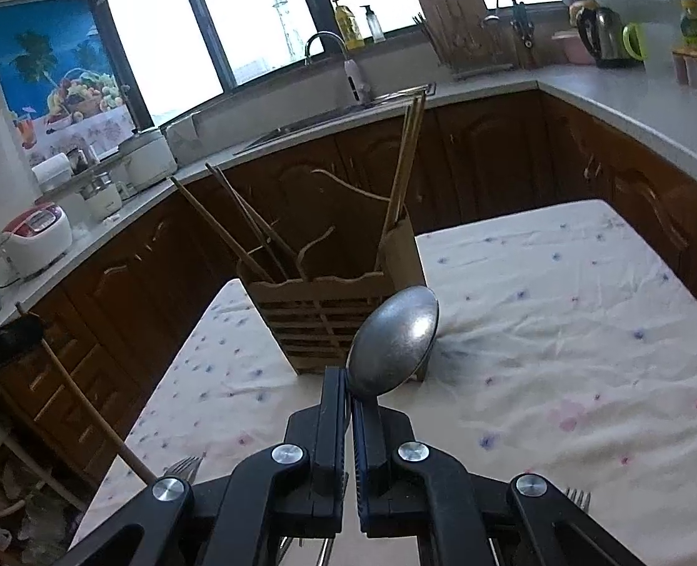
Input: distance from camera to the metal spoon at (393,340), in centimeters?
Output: About 9.6 cm.
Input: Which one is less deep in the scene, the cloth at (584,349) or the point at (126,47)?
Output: The closer one is the cloth at (584,349).
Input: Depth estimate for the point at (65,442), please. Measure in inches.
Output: 33.0 in, roughly.
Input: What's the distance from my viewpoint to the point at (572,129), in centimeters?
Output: I'd estimate 79.8 cm.
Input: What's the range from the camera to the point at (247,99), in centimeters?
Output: About 178.7 cm.
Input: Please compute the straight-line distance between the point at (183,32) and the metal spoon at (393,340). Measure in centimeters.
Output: My estimate is 242.3 cm.
